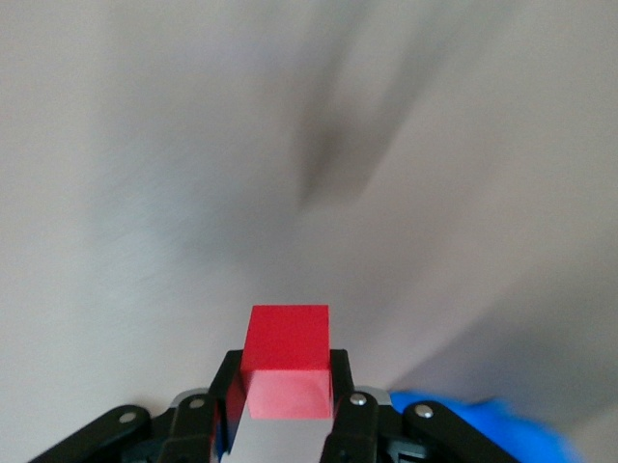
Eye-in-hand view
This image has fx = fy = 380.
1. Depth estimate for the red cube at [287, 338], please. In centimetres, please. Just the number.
15.6
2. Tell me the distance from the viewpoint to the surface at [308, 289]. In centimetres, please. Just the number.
28.7
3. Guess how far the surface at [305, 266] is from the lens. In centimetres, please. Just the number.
27.4
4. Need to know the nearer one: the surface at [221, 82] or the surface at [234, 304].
surface at [221, 82]
